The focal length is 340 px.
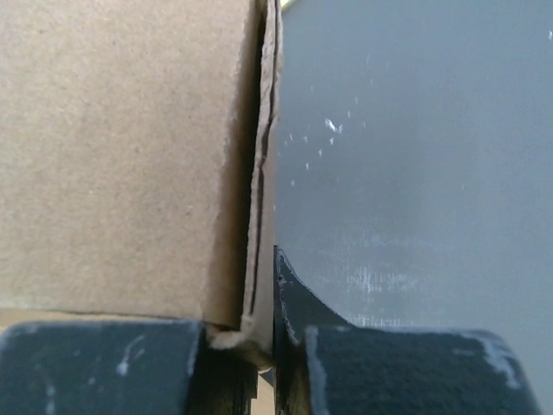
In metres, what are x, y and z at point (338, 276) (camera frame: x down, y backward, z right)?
(0.045, -0.221, 0.040)

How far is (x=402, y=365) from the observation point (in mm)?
31

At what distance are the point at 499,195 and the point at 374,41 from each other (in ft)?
0.454

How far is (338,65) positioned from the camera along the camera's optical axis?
24.4cm

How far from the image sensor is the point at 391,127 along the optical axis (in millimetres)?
235

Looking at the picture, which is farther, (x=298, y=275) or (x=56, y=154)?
(x=298, y=275)

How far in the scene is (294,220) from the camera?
8.97 inches

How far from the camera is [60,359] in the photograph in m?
0.031

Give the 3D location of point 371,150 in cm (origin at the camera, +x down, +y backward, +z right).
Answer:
(-3.9, -23.3, 6.5)

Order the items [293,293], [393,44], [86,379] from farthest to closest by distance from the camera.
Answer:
1. [393,44]
2. [293,293]
3. [86,379]

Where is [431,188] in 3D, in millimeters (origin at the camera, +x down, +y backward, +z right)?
(-12, -227, 104)

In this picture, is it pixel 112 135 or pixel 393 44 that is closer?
pixel 112 135

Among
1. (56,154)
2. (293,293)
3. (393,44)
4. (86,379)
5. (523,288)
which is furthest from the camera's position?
(393,44)

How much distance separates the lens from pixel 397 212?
226mm

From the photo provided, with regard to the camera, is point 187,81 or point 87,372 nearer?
point 87,372

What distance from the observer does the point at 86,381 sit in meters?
0.030

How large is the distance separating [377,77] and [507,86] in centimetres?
9.1

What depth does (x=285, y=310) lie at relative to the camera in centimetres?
8.3

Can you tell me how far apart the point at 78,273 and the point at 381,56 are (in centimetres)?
24.6

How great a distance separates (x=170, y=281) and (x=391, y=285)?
18.7 cm

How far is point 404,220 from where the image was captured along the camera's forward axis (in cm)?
22.5

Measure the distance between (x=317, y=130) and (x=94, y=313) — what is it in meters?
0.201
